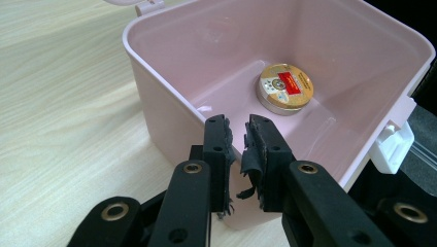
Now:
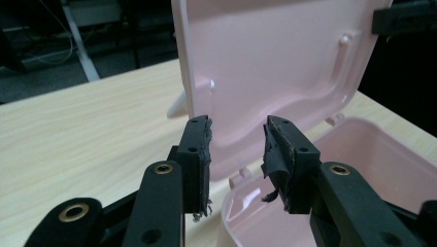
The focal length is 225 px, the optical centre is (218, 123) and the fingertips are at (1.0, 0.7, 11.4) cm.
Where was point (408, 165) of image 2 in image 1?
[346, 17]
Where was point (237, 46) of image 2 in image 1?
out of view
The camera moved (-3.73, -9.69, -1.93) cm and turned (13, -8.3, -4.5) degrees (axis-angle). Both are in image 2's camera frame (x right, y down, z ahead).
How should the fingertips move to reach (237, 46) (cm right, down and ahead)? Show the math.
In image 1: out of view, so can't triangulate
Depth: about 16.4 cm
Right of the camera = (x - centre x) * depth / focal length = (237 - 218) * 16.4 / 225 = 1.4 cm
Down from the camera = (y - centre y) * depth / focal length = (46 - 123) * 16.4 / 225 = -5.6 cm
Offset = (right, down, depth) - fingertips = (1.4, -5.6, 16.4) - (1.0, 0.7, 11.4) = (0.4, -6.3, 5.0) cm
Is that point where the fingertips would close? no
